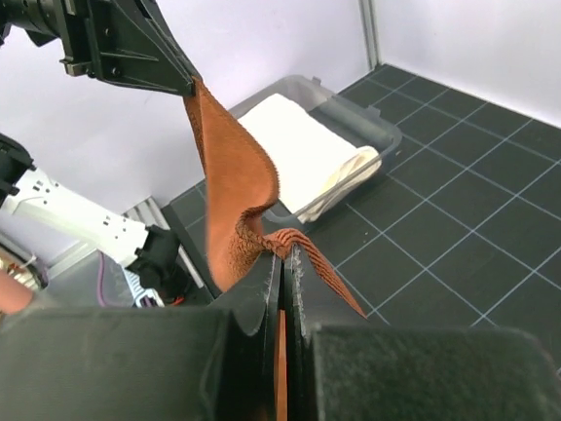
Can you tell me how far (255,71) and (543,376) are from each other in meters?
0.973

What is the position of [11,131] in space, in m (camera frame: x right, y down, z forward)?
(-0.519, -0.153, 0.740)

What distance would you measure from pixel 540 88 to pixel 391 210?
38.0 cm

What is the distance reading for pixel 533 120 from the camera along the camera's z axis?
0.747 meters

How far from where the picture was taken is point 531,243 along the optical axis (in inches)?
23.04

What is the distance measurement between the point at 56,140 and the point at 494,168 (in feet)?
2.859

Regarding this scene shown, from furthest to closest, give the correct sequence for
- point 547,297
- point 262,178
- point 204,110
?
point 547,297 > point 204,110 > point 262,178

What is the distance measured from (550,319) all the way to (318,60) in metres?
0.787

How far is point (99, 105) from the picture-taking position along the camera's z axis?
795mm

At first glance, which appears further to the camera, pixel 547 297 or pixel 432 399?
pixel 547 297

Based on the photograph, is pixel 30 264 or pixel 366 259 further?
pixel 30 264

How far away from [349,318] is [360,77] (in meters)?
1.067

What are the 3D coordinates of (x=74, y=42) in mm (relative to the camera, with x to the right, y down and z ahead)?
(-161, -131, 298)

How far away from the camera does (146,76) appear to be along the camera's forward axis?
0.308m

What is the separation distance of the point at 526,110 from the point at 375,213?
395 mm

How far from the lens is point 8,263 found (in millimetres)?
834

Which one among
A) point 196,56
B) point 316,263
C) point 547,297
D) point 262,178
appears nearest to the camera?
point 316,263

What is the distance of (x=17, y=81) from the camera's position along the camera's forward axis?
0.700m

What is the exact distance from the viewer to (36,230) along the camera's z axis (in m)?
0.842

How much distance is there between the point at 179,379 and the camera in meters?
0.037

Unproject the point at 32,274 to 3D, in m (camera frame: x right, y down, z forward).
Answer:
(-0.546, 0.141, 0.850)

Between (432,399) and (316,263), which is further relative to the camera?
(316,263)

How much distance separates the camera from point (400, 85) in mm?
960
